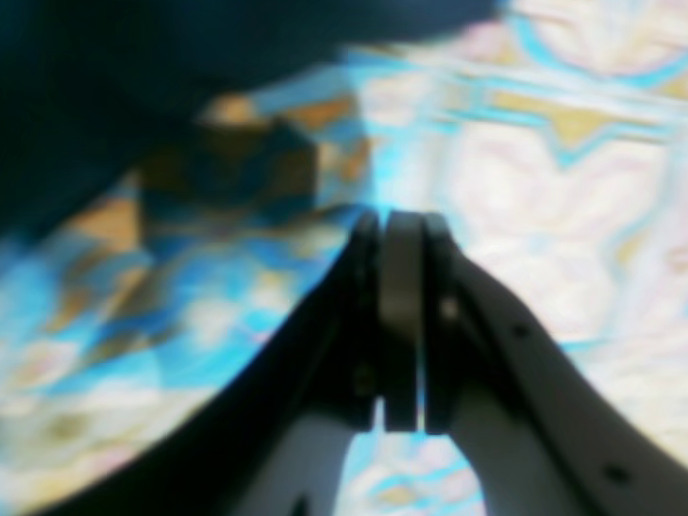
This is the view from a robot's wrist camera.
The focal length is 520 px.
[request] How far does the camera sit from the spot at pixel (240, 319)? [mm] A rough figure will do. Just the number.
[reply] 141
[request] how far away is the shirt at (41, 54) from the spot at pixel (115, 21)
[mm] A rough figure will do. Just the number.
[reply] 16
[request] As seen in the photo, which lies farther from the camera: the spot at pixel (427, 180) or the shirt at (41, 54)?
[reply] spot at pixel (427, 180)
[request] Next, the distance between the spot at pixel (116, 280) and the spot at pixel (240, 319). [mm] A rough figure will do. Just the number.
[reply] 30
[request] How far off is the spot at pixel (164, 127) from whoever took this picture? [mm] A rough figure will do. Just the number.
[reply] 122
